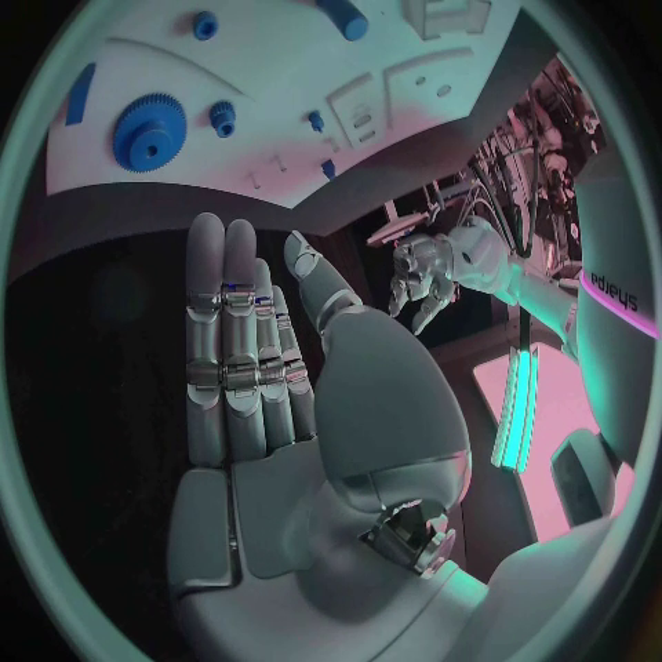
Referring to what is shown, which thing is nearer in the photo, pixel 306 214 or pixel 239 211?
pixel 239 211

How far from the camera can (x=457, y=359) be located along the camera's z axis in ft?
7.440

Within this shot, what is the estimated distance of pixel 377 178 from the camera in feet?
1.264

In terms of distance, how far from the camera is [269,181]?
0.237 m

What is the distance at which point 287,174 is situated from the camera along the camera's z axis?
0.794ft

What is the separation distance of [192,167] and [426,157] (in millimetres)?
474

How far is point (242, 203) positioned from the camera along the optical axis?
10.13 inches

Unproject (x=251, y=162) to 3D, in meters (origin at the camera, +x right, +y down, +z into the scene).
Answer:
(-0.090, -0.164, 0.180)

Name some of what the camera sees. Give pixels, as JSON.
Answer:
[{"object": "gear", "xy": [149, 131]}]

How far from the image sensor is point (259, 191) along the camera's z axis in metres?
0.249

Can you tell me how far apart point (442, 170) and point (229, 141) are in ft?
1.986

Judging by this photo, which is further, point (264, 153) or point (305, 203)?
point (305, 203)

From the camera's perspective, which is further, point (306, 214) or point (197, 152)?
point (306, 214)

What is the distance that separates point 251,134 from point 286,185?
0.133 meters

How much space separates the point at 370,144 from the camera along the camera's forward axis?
0.228 metres

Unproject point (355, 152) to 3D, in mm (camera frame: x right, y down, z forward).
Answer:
(47, -233, 250)

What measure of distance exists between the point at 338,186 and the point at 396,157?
13.5cm

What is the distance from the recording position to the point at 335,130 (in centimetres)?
18.6
